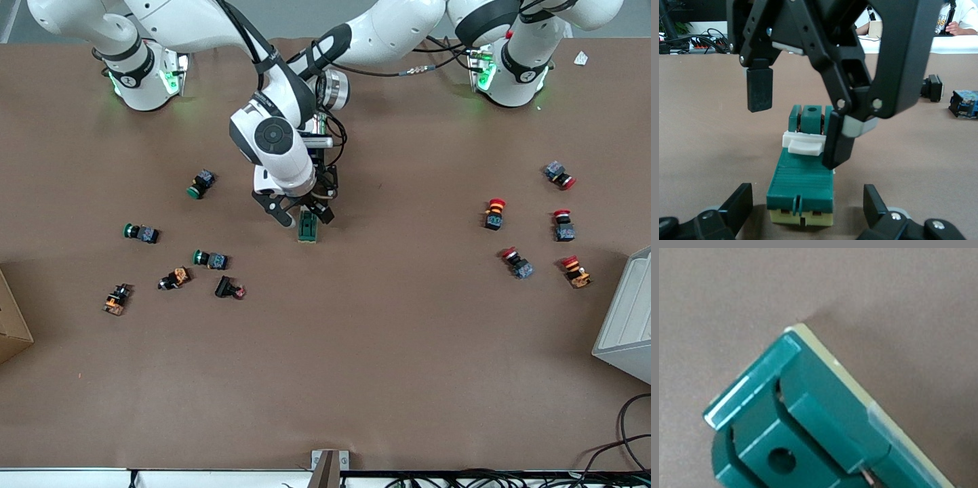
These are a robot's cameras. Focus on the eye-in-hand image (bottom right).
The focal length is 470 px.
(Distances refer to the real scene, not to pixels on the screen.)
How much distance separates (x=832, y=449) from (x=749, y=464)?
2.6cm

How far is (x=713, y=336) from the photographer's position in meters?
0.186

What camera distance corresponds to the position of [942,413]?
0.173 m

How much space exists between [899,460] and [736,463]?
51mm

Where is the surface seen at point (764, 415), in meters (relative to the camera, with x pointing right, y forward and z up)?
(-0.016, 0.144, -0.014)

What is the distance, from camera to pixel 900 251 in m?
0.166

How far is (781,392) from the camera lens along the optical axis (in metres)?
0.147

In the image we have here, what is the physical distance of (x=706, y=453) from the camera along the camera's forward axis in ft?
0.643

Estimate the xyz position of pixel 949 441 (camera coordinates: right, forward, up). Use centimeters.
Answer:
(5.1, 17.4, -2.8)

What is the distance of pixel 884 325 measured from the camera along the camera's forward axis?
0.172 metres

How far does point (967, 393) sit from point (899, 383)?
0.026 meters

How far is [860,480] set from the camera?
14.9cm

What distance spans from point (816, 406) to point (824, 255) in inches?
2.49

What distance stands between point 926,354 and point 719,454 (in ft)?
0.263

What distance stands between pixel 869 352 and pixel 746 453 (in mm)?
61

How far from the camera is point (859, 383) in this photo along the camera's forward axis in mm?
177

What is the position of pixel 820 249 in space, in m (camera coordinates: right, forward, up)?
(0.001, 0.172, 0.042)

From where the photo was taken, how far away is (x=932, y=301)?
16.6 cm
